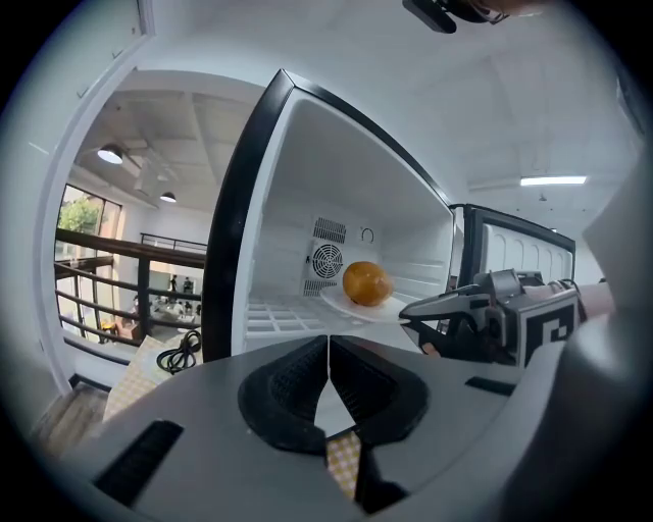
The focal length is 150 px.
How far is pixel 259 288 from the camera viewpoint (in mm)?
297

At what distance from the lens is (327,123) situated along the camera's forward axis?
0.131 metres

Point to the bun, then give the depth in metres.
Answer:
(366, 282), 0.210 metres

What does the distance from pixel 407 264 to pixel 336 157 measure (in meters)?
0.300

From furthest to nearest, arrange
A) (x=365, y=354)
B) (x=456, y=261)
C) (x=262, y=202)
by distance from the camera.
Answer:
(x=456, y=261), (x=262, y=202), (x=365, y=354)

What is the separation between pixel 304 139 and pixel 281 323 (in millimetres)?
222

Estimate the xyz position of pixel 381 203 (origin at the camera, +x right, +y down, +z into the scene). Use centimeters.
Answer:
(11.2, -12.1, 30.4)

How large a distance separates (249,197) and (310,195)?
233 mm

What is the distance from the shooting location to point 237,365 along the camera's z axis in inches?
2.40

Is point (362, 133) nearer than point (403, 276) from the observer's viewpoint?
Yes

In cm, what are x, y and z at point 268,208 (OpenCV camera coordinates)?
(-11.7, -10.4, 28.7)

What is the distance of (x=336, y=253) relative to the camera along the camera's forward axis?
14.78 inches

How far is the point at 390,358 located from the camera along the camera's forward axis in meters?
0.070

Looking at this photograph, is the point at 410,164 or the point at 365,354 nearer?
the point at 365,354

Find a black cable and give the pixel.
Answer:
(183, 353)

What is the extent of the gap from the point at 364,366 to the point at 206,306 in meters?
0.106

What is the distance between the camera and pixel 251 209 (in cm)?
9.6

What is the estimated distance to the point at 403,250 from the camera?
37.9cm

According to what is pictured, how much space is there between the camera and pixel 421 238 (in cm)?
33.8
